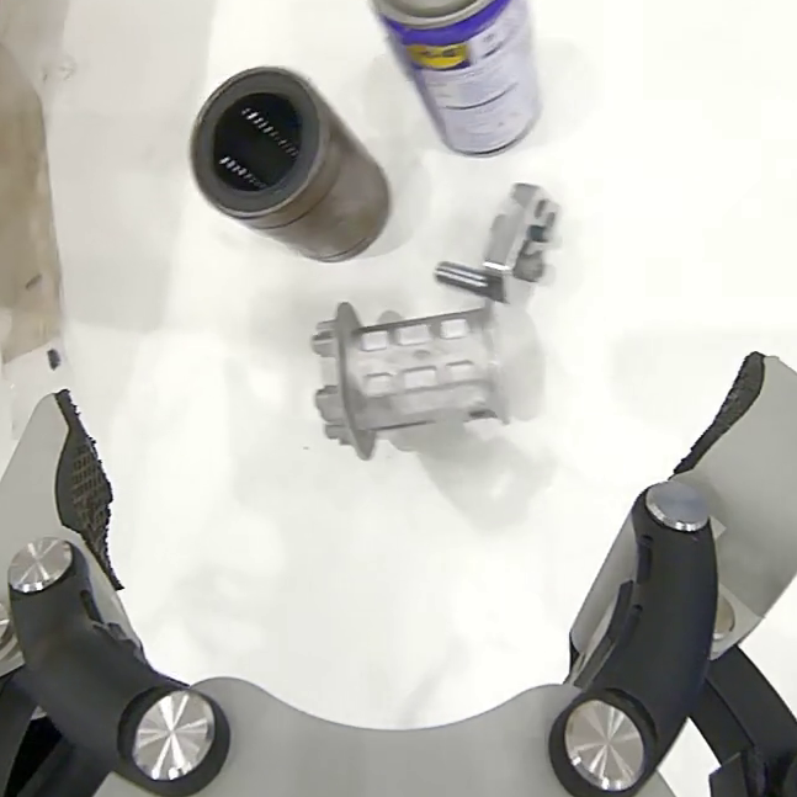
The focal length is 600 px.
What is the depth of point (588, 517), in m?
0.221
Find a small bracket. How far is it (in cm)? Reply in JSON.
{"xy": [520, 242], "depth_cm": 21.1}
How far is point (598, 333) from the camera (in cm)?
22.5
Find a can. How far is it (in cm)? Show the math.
Location: (455, 40)
Edge pixels: (388, 35), (528, 0)
Apparent size = sqrt((528 - 388)^2 + (35 - 0)^2) = 144 px
Physical size ≈ 4.0 cm
Depth = focal length * physical size / apparent size = 600 * 4.0 / 144 = 16.7 cm
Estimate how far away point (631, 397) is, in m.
0.220
